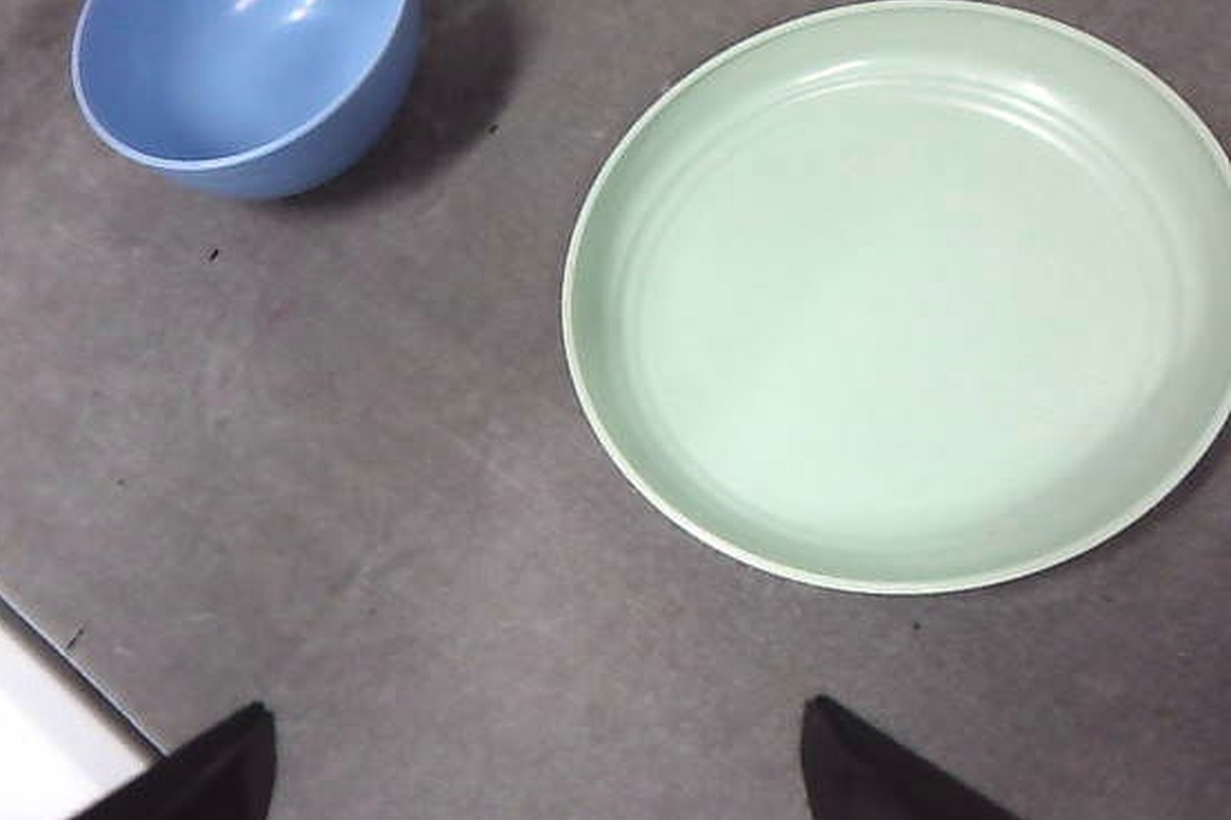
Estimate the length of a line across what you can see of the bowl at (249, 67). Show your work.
Physical size ~ 12.4 cm
Opposite edges: (72, 81), (409, 81)
Size in pixels = 409 - 72 = 337 px
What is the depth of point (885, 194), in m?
0.340
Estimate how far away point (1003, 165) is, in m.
0.334
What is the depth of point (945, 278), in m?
0.326
